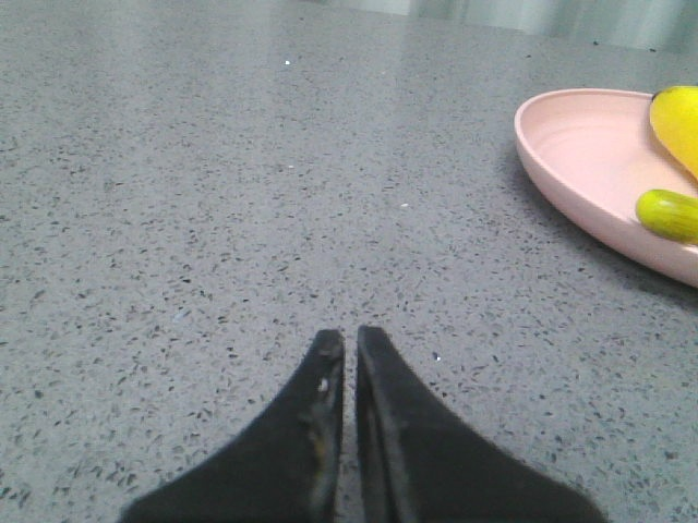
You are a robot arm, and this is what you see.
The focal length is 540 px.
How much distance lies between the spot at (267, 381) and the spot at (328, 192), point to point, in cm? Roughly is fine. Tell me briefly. Taking depth into account, the spot at (267, 381) and the spot at (328, 192) are 12 centimeters apart.
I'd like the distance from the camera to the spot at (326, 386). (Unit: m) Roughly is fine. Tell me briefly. From the lens, the spot at (326, 386) is about 0.09 meters away.
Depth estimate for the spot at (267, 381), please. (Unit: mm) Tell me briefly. From the viewpoint of this photo, the spot at (267, 381) is 164 millimeters away.
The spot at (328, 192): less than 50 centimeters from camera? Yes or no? Yes
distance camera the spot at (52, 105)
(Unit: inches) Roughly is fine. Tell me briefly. In this image, the depth of the spot at (52, 105) is roughly 12 inches.
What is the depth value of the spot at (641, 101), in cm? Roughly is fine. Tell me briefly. Along the camera's viewing axis, the spot at (641, 101) is 35 centimeters out.
